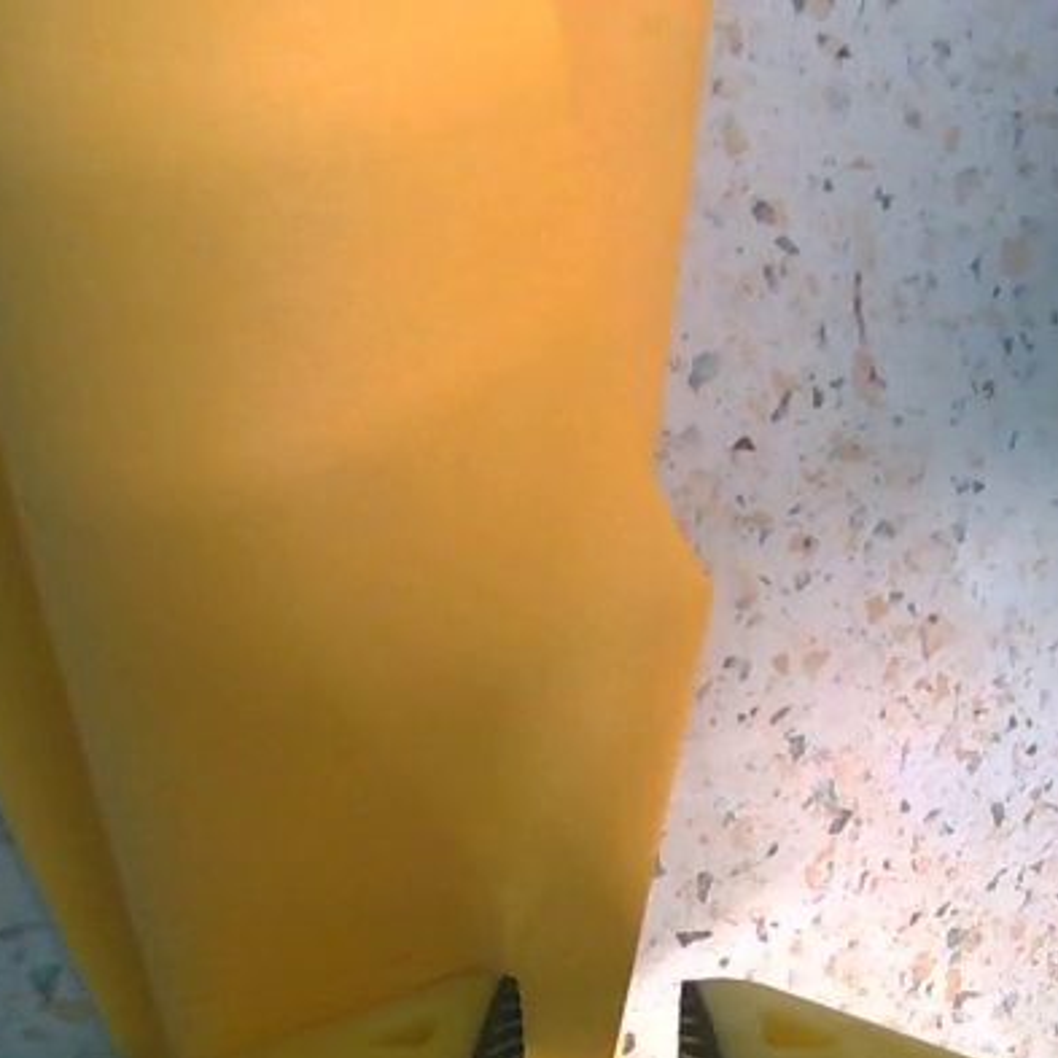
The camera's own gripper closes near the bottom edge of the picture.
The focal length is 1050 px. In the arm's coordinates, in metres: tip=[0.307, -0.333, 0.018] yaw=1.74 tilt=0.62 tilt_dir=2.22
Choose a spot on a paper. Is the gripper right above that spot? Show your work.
Paper: at (316, 539)
Where the gripper would land: (569, 1004)
Gap right in the picture ≈ -0.022 m
Gap up in the picture ≈ 0.045 m
Picture right, in the arm's axes = (cos(yaw), sin(yaw)) = (cos(1.74), sin(1.74)) = (-0.168, 0.986)
Picture up, in the arm's axes = (-sin(yaw), cos(yaw)) = (-0.986, -0.168)
Move = gap right * picture right + gap up * picture up = -0.022 * (-0.168, 0.986) + 0.045 * (-0.986, -0.168) = (-0.041, -0.029) m
New position = tip + move = (0.307, -0.333) + (-0.041, -0.029) = (0.266, -0.362) m
Length of the move = sqrt((-0.041)^2 + (-0.029)^2) = 0.050 m
Lined up (within 0.02 m)? 0.050 >= 0.02, so no
